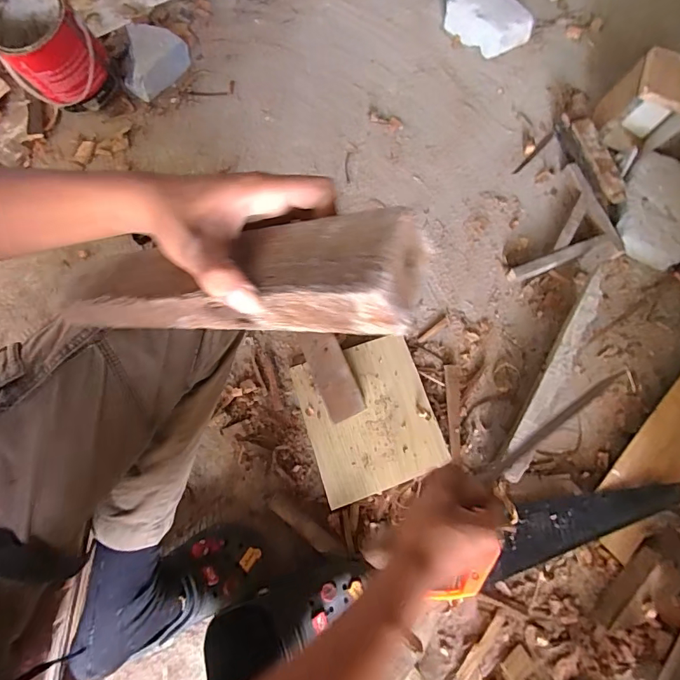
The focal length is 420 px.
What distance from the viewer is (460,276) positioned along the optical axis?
0.788 meters

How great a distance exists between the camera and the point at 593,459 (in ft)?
2.412

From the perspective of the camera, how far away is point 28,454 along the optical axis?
0.392m

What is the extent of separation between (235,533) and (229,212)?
554 millimetres

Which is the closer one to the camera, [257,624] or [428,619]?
[257,624]

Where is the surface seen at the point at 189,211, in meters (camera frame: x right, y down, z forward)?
(-0.092, -0.079, 0.245)

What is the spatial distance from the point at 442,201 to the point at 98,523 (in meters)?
0.755

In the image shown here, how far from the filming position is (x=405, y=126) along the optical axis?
0.843 m

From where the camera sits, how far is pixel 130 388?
432 millimetres

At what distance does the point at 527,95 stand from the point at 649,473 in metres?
0.772

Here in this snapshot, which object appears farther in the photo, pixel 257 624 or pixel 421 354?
pixel 421 354

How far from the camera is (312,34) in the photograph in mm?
887

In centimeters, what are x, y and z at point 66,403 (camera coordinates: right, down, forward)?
(-26.8, 5.9, 40.8)

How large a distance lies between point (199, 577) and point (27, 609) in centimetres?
23.8

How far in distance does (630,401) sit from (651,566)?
0.807 ft

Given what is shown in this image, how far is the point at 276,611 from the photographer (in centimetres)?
61.0

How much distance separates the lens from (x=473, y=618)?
67.9 centimetres

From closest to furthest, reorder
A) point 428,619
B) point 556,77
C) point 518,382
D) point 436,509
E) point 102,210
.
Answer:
point 102,210 < point 436,509 < point 428,619 < point 518,382 < point 556,77

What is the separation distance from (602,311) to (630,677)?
552 millimetres

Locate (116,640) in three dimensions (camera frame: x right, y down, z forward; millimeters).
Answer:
(-259, 342, 514)

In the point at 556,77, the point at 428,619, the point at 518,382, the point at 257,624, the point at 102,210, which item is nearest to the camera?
the point at 102,210

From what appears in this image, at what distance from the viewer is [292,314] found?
0.243 meters

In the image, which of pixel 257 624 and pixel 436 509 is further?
pixel 257 624
